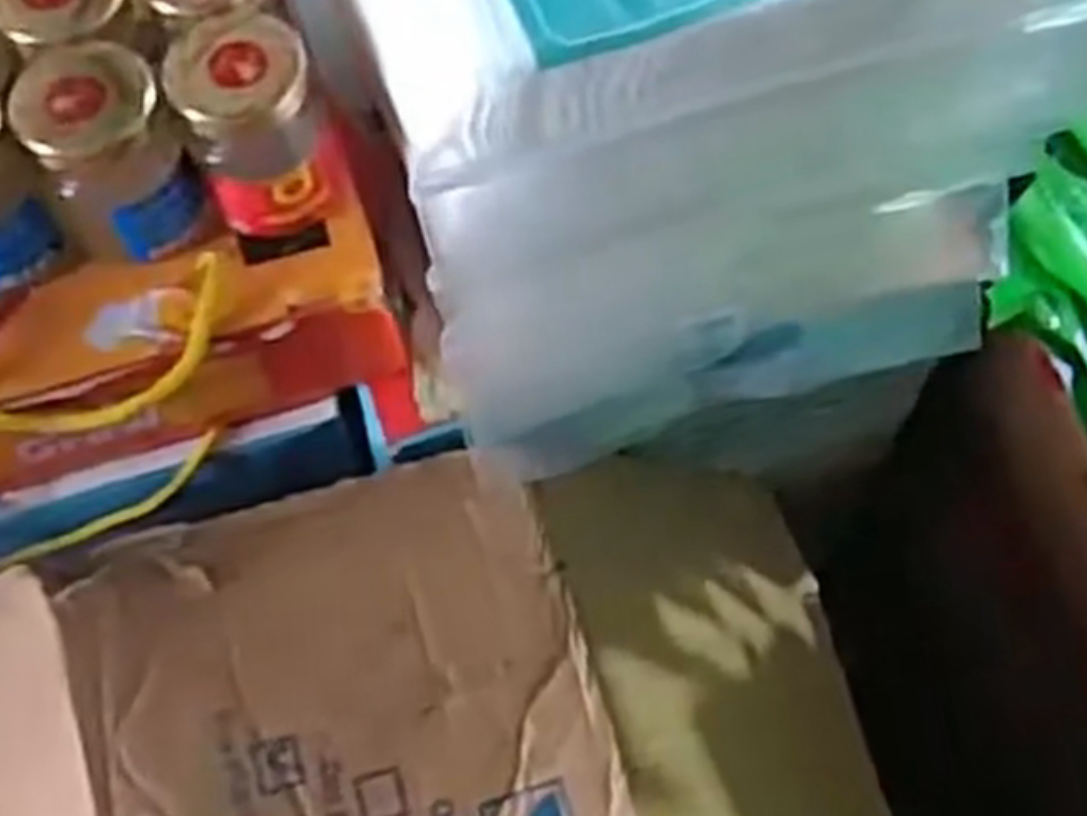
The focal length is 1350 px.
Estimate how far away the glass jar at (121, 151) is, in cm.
49.1
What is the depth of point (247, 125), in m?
0.473
